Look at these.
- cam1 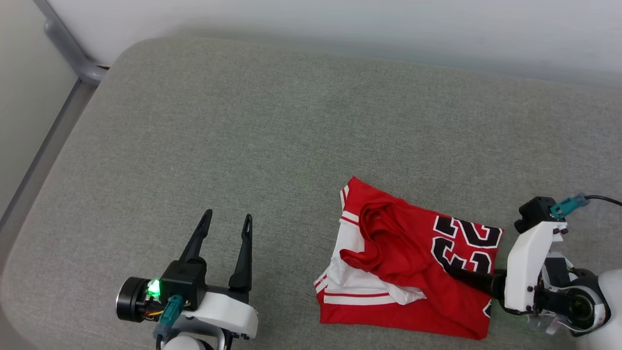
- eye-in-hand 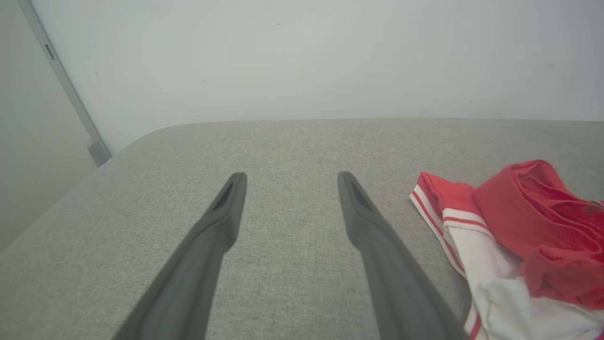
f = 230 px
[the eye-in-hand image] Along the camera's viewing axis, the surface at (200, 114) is 657 millimetres out.
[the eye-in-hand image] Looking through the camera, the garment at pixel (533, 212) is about 144 millimetres away.
